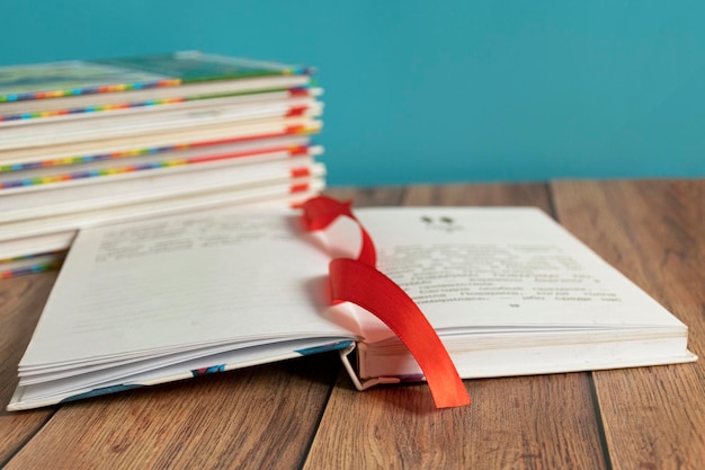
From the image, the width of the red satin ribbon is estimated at 1.5 centimeters.
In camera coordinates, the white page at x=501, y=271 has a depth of 55.1 centimeters.
